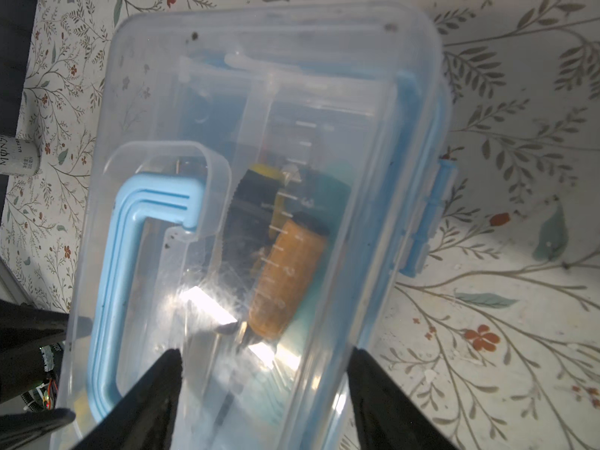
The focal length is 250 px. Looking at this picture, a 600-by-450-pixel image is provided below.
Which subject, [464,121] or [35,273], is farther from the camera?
[35,273]

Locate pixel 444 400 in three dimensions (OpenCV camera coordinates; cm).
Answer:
(9.1, 10.6, 17.9)

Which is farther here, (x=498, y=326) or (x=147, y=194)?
(x=498, y=326)

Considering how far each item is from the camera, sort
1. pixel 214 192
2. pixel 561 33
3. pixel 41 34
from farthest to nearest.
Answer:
pixel 41 34 → pixel 561 33 → pixel 214 192

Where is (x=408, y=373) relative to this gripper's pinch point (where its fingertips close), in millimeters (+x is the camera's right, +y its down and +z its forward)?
(86, 46, 91)

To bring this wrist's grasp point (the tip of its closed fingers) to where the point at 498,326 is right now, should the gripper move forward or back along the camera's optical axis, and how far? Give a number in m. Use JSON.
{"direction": "forward", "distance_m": 0.074}

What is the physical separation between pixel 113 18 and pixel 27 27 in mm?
280

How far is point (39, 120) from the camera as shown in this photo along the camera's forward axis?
0.359 meters

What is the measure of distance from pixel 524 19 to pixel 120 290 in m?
0.257

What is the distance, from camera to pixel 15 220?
15.62 inches

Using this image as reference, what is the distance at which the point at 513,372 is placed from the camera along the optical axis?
0.167 m

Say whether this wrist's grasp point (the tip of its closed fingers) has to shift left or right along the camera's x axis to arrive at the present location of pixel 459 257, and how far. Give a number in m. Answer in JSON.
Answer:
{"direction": "right", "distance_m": 0.113}

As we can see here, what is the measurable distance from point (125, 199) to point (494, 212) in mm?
202

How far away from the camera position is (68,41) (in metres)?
0.324

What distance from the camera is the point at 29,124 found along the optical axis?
37.1 centimetres

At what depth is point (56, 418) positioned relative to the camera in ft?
0.356

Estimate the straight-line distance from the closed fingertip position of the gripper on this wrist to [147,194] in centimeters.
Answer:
7.8

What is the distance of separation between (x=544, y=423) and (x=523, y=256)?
0.087 m

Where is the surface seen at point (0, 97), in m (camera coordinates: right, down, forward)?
(-0.545, -0.218, 0.385)

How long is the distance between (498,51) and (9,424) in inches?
12.30

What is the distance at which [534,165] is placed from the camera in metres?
0.161

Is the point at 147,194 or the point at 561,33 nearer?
the point at 147,194

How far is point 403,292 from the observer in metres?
0.185

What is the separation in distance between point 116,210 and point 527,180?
0.719 feet

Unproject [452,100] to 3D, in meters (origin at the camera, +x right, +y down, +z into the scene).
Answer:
(0.095, -0.074, 0.173)

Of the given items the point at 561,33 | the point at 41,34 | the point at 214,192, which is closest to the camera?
the point at 214,192

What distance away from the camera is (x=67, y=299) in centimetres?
33.9
